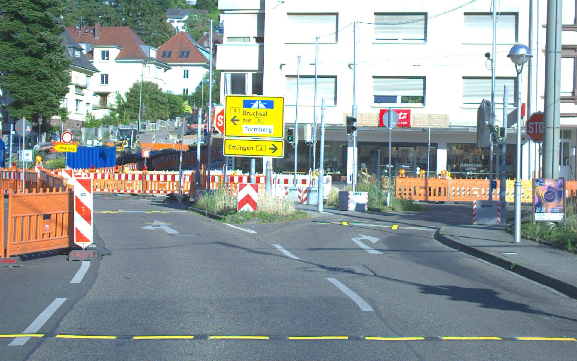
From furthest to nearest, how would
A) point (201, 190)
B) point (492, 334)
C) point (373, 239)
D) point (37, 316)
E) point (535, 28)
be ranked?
1. point (535, 28)
2. point (201, 190)
3. point (373, 239)
4. point (37, 316)
5. point (492, 334)

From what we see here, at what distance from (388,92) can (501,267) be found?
33.4m

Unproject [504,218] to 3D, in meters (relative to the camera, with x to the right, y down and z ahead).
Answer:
(5.58, 1.05, 26.32)

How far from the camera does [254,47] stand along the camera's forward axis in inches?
1993

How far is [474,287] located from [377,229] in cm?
1134

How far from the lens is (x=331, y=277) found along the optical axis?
1410 centimetres

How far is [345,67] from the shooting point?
49148mm

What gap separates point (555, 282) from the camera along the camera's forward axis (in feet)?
44.5

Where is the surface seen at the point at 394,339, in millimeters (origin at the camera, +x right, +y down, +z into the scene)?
(969, 1449, 9251)

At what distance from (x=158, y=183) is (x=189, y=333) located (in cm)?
3708

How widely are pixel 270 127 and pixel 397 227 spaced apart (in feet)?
17.9

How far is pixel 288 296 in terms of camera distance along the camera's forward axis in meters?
11.9

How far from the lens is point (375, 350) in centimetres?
858

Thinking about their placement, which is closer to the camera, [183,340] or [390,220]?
[183,340]

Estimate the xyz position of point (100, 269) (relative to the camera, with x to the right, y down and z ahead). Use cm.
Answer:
(-269, 133, 1489)

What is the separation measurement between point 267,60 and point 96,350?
42596 mm

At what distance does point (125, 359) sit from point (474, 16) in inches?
1664

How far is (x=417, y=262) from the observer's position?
16.4m

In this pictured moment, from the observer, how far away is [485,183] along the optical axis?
4202 cm

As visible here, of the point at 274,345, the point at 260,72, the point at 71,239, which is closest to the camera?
the point at 274,345

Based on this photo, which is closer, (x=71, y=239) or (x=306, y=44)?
(x=71, y=239)

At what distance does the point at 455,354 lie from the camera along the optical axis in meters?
8.36

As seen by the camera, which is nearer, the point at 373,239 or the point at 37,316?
the point at 37,316
